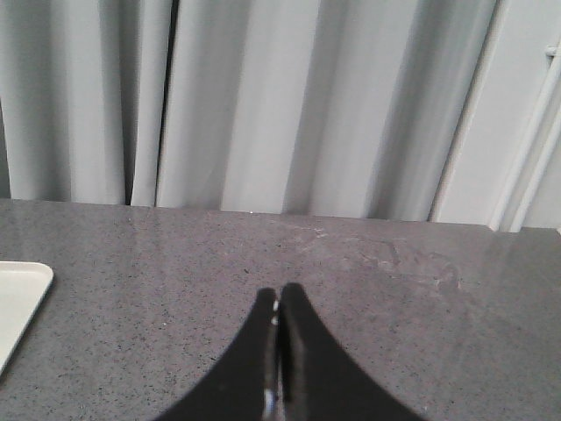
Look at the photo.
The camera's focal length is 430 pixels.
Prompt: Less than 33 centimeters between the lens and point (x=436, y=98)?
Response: no

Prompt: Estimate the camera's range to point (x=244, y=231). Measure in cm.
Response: The camera is 74.8 centimeters from point (x=244, y=231).

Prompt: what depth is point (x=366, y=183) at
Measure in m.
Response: Maybe 0.821 meters.

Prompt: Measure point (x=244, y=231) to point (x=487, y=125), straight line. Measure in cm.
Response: It comes to 48.5 centimeters.

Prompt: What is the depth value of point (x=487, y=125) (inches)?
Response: 31.5 inches or so.

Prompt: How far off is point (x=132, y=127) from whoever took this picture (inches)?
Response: About 28.6 inches.

